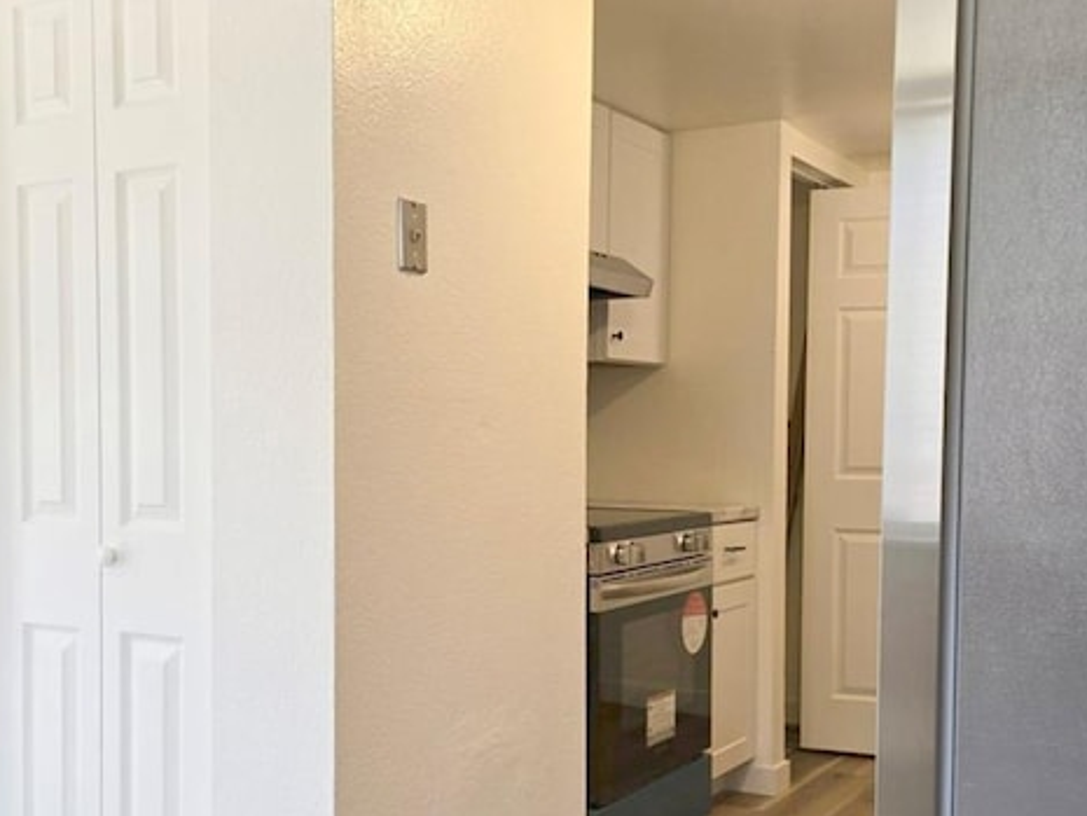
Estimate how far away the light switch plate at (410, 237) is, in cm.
220.5
